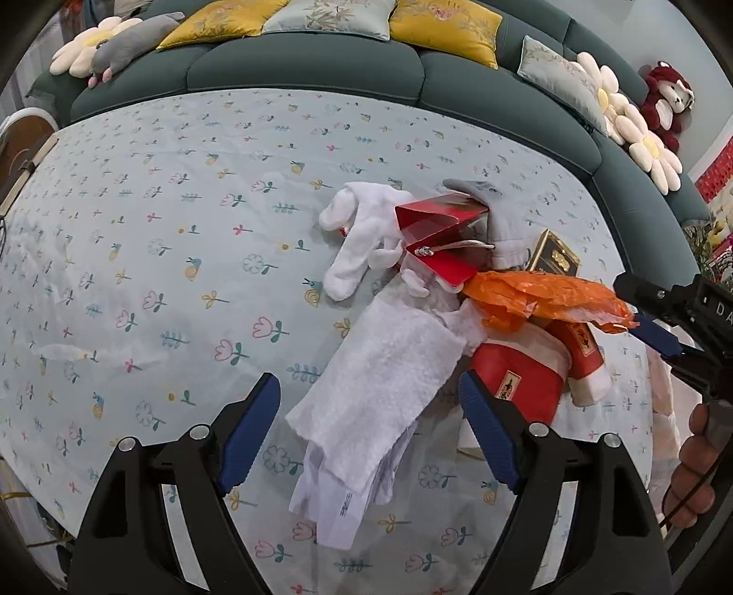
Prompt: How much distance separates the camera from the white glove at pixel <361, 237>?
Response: 7.7 inches

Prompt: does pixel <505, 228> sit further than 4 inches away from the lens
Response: Yes

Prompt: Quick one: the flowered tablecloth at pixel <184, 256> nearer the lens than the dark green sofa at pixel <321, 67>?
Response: Yes

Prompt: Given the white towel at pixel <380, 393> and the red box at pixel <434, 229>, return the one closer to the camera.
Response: The white towel

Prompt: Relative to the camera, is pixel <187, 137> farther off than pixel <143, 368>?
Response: Yes

